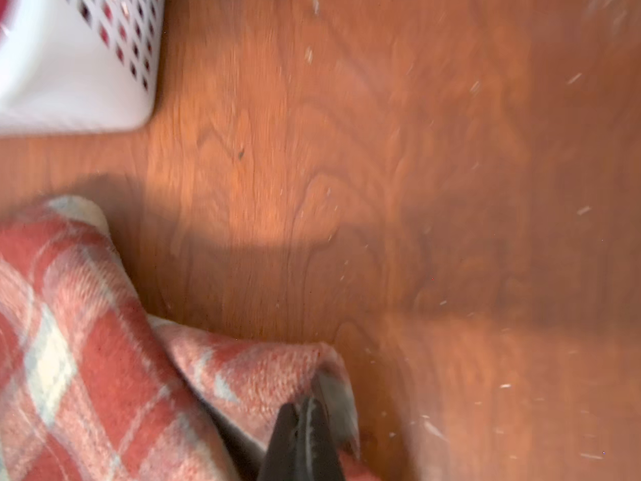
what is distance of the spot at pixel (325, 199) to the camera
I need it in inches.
7.2 inches
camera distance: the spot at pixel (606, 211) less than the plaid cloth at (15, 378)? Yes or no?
yes
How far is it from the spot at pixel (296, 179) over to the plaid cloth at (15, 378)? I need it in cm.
20.4 centimeters
